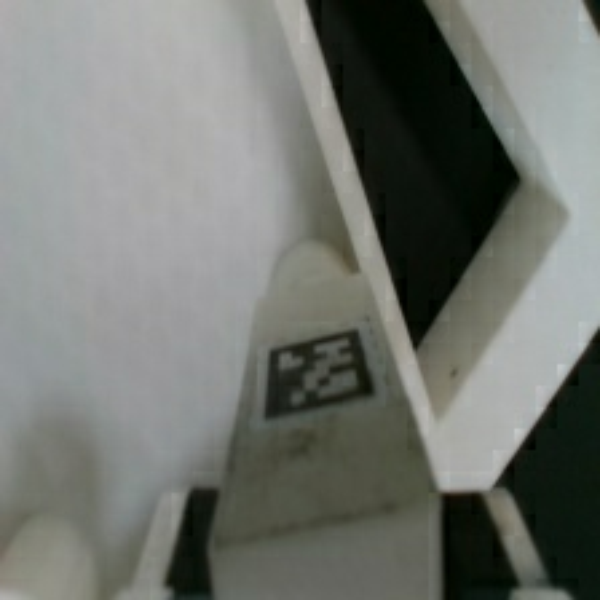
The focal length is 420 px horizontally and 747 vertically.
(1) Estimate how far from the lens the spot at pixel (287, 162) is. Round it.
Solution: 12 cm
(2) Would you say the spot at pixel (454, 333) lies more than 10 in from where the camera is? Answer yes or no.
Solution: No
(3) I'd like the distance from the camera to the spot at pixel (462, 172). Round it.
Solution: 13 cm
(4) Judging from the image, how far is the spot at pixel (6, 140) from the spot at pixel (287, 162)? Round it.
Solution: 8 cm
